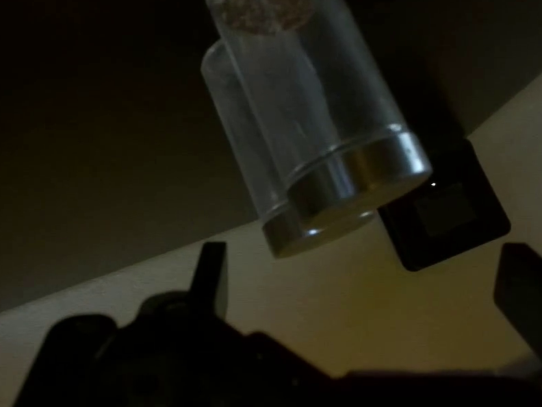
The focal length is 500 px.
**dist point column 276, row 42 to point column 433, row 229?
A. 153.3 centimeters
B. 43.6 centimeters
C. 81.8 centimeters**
B. 43.6 centimeters

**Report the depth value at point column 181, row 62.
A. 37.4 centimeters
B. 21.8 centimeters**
B. 21.8 centimeters

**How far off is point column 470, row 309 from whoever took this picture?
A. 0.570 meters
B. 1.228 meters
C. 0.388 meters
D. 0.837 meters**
A. 0.570 meters

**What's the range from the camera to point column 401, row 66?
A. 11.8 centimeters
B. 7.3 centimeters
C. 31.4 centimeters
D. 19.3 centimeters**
C. 31.4 centimeters

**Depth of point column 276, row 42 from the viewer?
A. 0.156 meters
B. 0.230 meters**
A. 0.156 meters

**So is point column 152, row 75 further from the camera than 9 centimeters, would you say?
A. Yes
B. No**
A. Yes

